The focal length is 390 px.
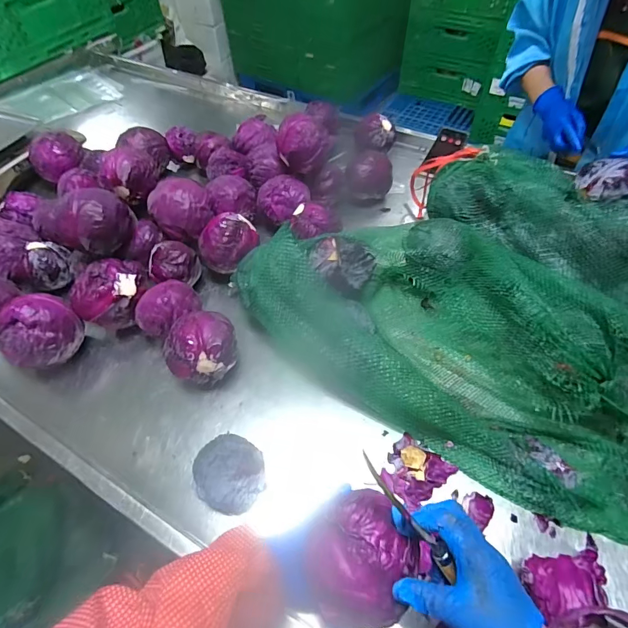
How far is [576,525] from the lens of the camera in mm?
522

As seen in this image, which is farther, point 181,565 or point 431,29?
point 431,29

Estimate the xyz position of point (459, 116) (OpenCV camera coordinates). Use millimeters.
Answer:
(822, -1116, 2191)

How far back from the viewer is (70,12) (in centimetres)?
129.7

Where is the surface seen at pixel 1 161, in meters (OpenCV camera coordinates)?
(-0.743, -0.364, 0.921)

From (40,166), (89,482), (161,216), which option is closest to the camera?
(89,482)

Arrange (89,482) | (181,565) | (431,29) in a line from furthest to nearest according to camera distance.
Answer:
(431,29), (89,482), (181,565)

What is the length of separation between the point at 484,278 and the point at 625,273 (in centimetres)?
20.1

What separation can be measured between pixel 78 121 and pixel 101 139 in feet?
0.265

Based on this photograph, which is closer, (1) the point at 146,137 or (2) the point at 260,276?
(2) the point at 260,276

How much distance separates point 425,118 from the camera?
221.0 centimetres

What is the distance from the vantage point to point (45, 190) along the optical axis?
1.042 meters

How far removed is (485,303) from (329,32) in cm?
205.3

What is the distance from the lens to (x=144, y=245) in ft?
2.504

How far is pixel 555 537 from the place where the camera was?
1.717 ft

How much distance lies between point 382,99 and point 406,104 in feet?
0.484

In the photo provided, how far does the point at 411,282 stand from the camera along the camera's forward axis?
2.388ft

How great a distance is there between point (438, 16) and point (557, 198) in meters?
1.820

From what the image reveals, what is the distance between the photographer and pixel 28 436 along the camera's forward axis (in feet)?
1.908

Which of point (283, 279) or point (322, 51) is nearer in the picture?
point (283, 279)

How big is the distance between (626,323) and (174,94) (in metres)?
1.351

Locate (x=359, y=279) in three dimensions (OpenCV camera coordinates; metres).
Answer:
(0.081, -0.062, 0.691)

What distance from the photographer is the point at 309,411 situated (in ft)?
2.144
